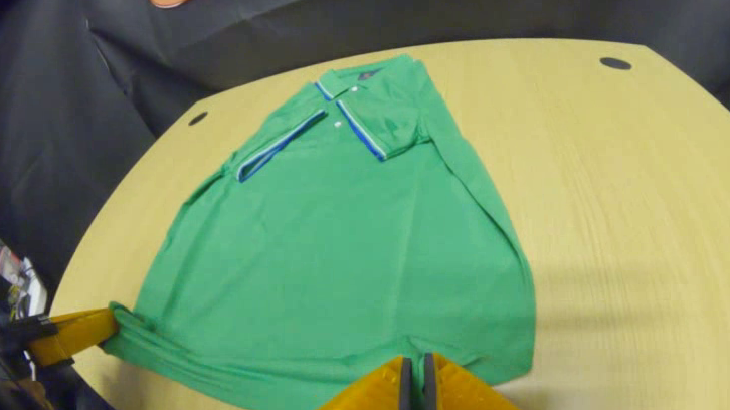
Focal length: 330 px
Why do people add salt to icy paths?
Salt lowers the freezing point of water, which helps the ice melt.

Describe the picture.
A polo shirt lies on a pale wooden table with its sleeves folded in, while yellow-orange grippers hold its lower edge.

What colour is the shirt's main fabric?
The shirt's main fabric is green.

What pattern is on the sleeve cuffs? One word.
Stripes

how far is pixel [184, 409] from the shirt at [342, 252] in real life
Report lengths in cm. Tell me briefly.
Somewhere around 22.0 cm.

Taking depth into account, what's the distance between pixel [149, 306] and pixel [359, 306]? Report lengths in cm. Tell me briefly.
It comes to 24.8 cm.

